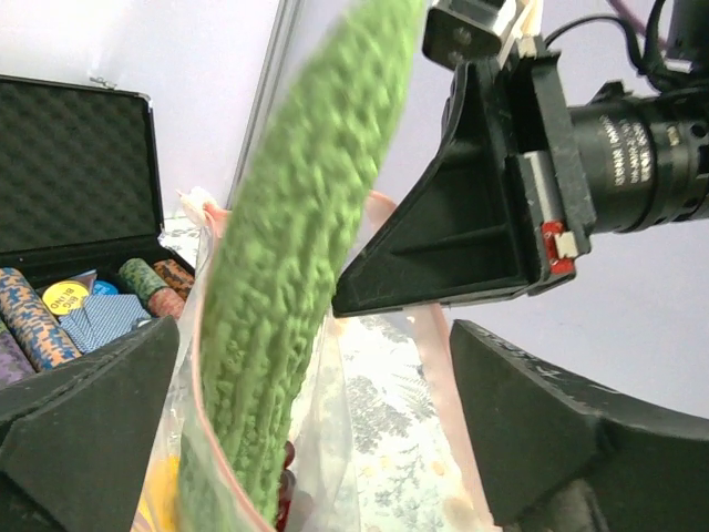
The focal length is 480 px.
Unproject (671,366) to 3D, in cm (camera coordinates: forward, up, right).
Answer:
(62.1, -12.6, 39.5)

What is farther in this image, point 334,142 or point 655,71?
point 655,71

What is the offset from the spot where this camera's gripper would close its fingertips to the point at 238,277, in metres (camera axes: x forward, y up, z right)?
(0.012, 0.016, -0.026)

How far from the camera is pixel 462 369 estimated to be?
0.463ft

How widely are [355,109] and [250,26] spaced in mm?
741

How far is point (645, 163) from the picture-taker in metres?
0.195

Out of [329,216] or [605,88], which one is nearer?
[329,216]

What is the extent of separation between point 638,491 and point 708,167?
0.182 meters

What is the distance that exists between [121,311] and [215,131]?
0.428 m

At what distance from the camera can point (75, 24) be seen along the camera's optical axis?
1.862ft

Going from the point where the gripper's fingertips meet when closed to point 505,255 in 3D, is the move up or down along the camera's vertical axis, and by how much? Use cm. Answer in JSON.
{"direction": "up", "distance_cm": 2.4}

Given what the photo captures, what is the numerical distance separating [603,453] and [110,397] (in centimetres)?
9.4

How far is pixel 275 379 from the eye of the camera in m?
0.170

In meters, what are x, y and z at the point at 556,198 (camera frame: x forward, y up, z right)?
(0.185, 0.025, 0.075)

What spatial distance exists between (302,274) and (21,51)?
1.936ft

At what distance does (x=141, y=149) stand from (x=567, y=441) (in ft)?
2.234

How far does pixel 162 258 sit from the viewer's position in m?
0.643

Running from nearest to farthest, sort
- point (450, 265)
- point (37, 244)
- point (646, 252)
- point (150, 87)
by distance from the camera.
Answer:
point (450, 265), point (37, 244), point (646, 252), point (150, 87)

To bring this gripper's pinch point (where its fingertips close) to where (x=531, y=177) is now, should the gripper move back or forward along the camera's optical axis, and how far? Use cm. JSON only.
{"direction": "forward", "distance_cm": 3.8}

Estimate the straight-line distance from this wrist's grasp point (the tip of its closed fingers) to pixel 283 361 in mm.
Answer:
27

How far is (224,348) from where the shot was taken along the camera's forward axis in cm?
16.5

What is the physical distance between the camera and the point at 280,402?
0.574ft

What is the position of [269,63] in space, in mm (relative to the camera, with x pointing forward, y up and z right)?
(845, 362, -153)

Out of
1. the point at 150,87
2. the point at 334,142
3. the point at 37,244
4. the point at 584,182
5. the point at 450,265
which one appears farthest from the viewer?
the point at 150,87

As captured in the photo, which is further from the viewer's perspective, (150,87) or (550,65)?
(150,87)

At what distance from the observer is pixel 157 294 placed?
1.828 feet

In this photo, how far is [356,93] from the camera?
14.9cm
